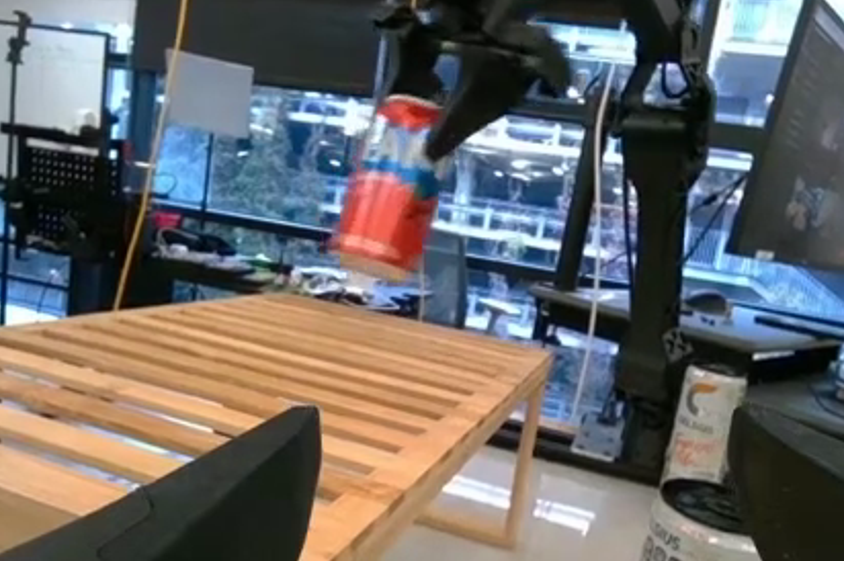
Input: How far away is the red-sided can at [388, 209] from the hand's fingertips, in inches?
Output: 13.8
